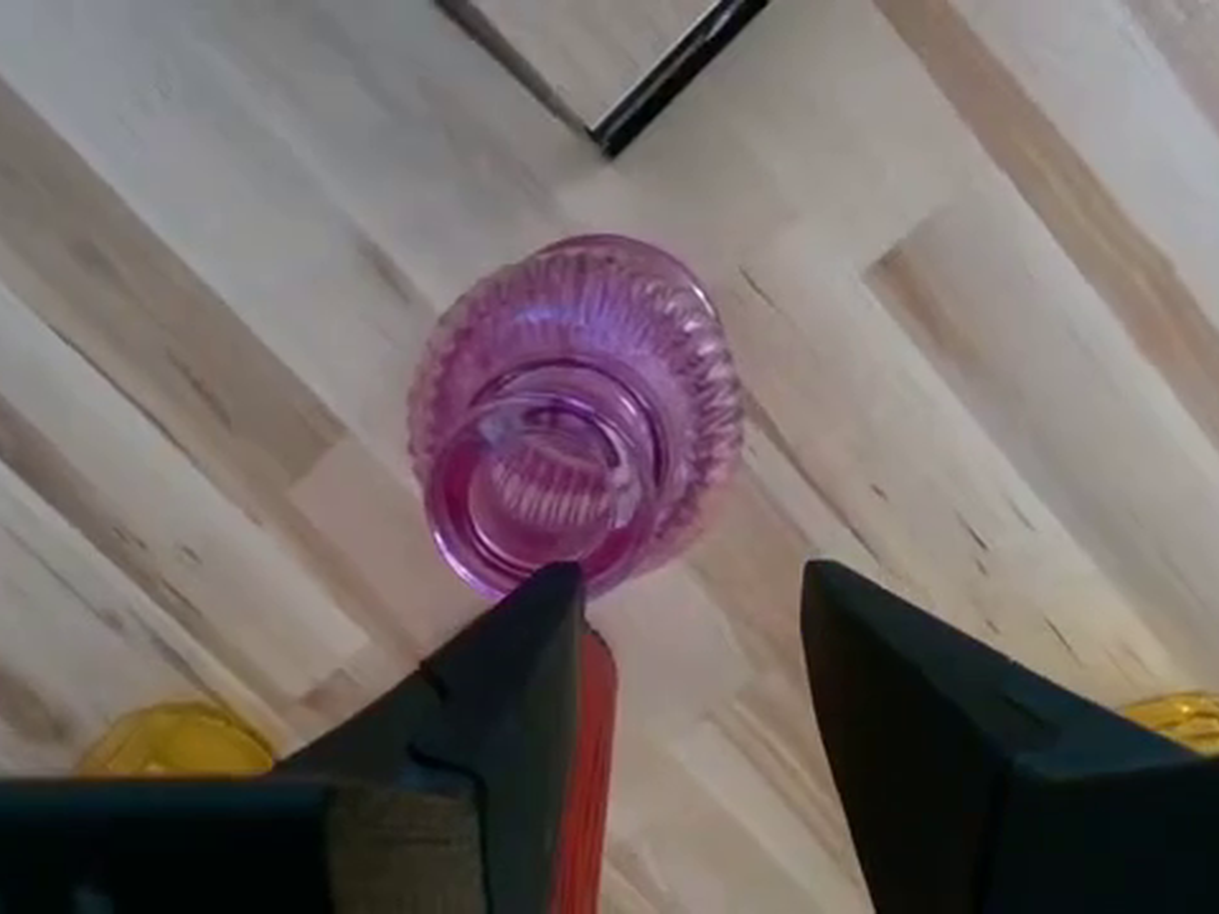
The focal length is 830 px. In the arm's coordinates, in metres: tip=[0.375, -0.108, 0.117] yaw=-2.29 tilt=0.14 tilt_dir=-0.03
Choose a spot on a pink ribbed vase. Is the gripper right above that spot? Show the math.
Pink ribbed vase: at (577, 417)
Going straight down, the gripper lands at: (695, 539)
Error right in the image ≈ -0.019 m
Error up in the image ≈ 0.020 m
Image right, in the arm's axes = (cos(yaw), sin(yaw)) = (cos(-2.29), sin(-2.29)) = (-0.659, -0.752)
Image up, in the arm's axes = (-sin(yaw), cos(yaw)) = (0.752, -0.659)
Move = error right · image right + error up · image up = -0.019 · (-0.659, -0.752) + 0.020 · (0.752, -0.659) = (0.028, 0.001) m
Goal = tip + move = (0.375, -0.108) + (0.028, 0.001) = (0.403, -0.107) m
Length of the move = √(0.028² + 0.001²) = 0.028 m
Lined up (within 0.02 m)? 0.028 ≥ 0.02, so no
